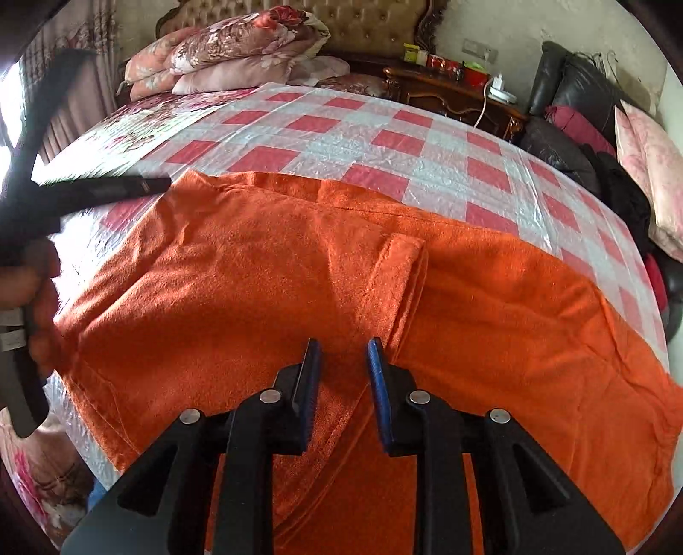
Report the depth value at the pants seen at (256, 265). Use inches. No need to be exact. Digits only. 6
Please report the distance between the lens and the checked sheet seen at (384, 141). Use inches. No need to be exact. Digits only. 10
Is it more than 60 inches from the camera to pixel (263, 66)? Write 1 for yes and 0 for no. 0
